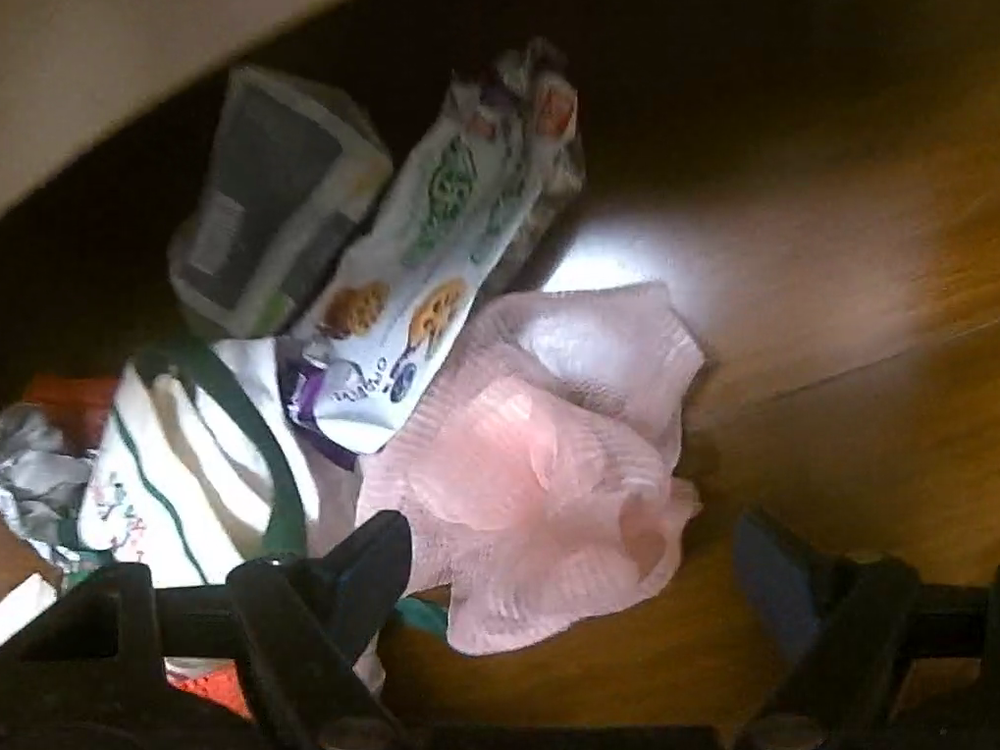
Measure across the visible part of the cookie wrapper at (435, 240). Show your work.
Real span ~ 17.9 cm
Edges: (297, 426), (562, 72)
Span in the image = sqrt((562 - 297)**2 + (426 - 72)**2) = 442 px
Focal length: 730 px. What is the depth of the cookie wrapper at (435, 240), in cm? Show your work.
Distance from the camera = focal length * real span / span in the image = 730 * 17.9 / 442 = 29.6 cm
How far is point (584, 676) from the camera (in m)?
0.343
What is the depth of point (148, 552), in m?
0.278
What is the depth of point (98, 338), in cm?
36.8
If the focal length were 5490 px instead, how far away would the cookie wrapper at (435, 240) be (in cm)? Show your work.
Distance from the camera = focal length * real span / span in the image = 5490 * 17.9 / 442 = 222.3 cm
